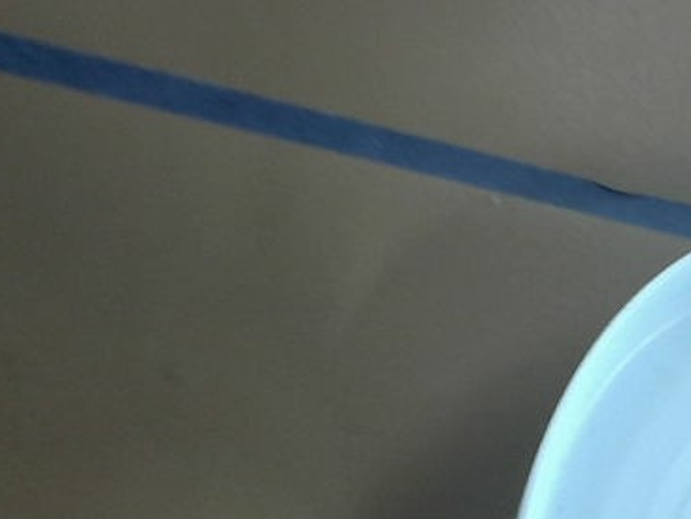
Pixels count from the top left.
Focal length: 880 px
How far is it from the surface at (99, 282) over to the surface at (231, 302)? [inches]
1.2 inches
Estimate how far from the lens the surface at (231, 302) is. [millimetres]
220 millimetres
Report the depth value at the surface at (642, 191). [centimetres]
24.2 centimetres
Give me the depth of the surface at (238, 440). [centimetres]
21.6 centimetres
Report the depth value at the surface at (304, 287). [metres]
0.224 metres
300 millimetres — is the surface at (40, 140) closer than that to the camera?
yes
